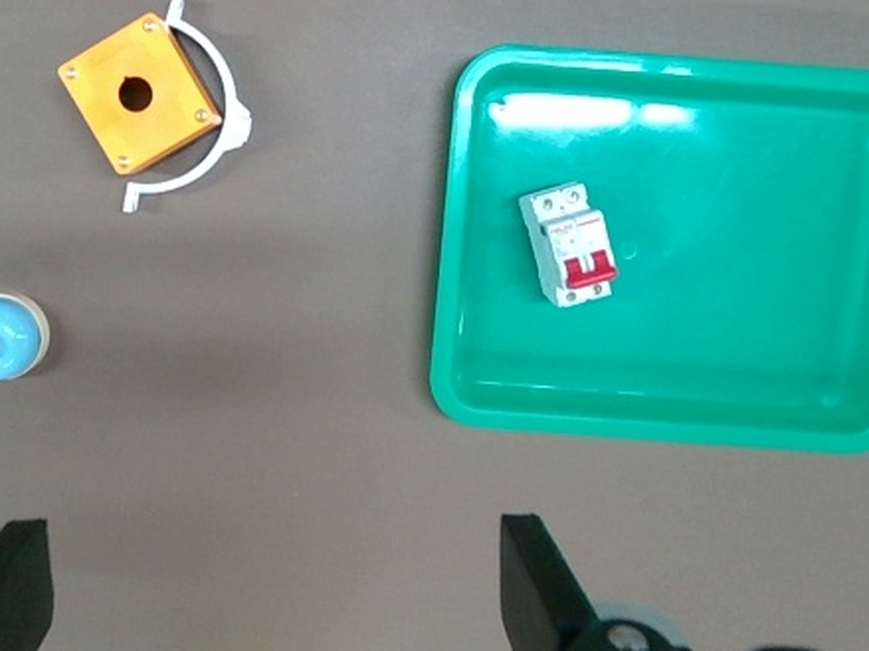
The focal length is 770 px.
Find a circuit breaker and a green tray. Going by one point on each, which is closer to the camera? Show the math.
Circuit breaker: pixel (579, 270), depth ~ 47.9 cm
Green tray: pixel (767, 194), depth ~ 53.8 cm
Depths: 47.9 < 53.8
Closer to the camera: circuit breaker
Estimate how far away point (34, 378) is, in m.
0.57
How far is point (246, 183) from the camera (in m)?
0.55
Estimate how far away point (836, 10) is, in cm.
52.1
